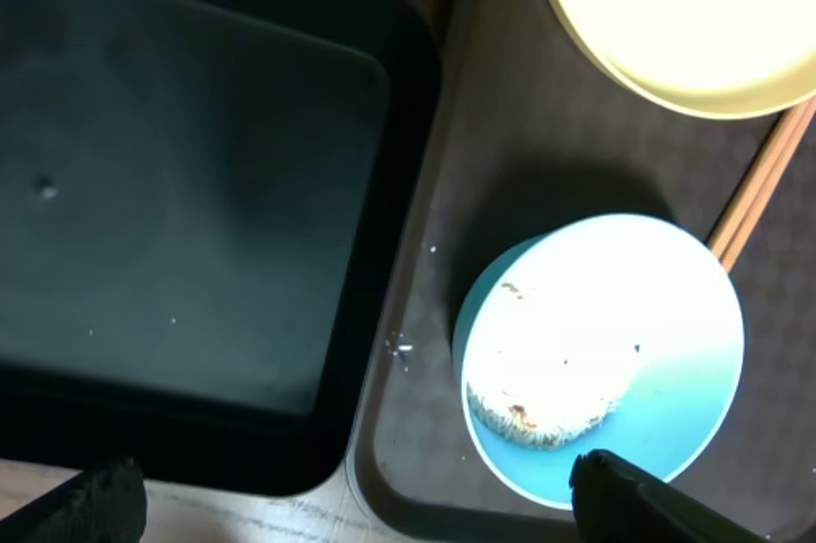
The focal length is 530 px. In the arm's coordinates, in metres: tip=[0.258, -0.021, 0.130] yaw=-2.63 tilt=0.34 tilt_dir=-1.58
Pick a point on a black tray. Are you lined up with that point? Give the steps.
Black tray: pixel (125, 168)
Spot straight below the gripper: (297, 319)
Error right in the image: about -0.068 m
Error up in the image: about 0.063 m
Image right, in the arm's axes = (cos(yaw), sin(yaw)) = (cos(-2.63), sin(-2.63)) = (-0.872, -0.490)
Image up, in the arm's axes = (-sin(yaw), cos(yaw)) = (0.490, -0.872)
Move = error right * image right + error up * image up = -0.068 * (-0.872, -0.490) + 0.063 * (0.490, -0.872) = (0.090, -0.022) m
New position = tip + move = (0.258, -0.021) + (0.090, -0.022) = (0.348, -0.043) m
Length of the move = sqrt(0.090^2 + (-0.022)^2) = 0.093 m
Lined up (within 0.02 m)? 0.093 >= 0.02, so no
